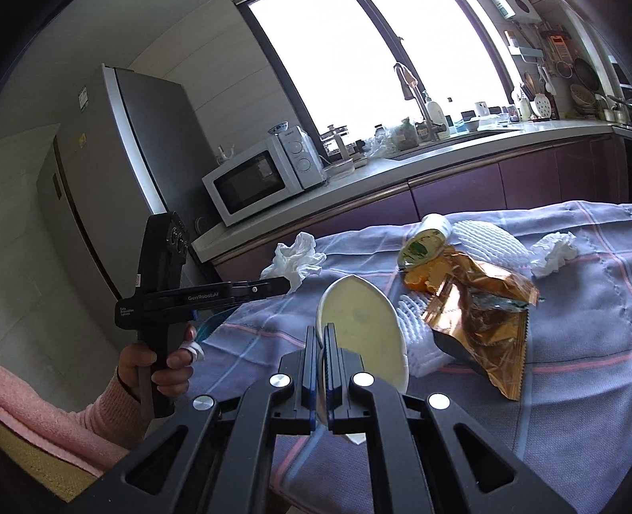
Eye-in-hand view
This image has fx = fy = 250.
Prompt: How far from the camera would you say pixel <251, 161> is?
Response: about 87.3 cm

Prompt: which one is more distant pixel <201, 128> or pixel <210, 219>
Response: pixel <201, 128>

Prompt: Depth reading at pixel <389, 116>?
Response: about 107.6 cm

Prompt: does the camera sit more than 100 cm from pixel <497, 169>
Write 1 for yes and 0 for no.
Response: 0

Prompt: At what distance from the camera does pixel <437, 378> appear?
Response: about 16.8 cm

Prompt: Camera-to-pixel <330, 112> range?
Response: about 122.0 cm

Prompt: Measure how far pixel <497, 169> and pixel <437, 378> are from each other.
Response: about 76.6 cm

